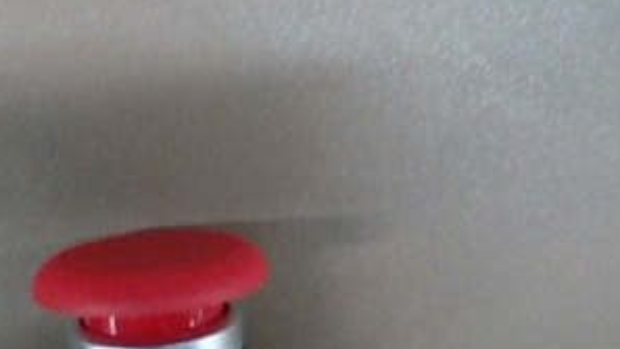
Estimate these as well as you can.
How far away does the red button sit from the point where this was shot?
About 131 mm.

Please estimate the real-world length of the red button, taking its longest visible dimension.
About 37 mm.

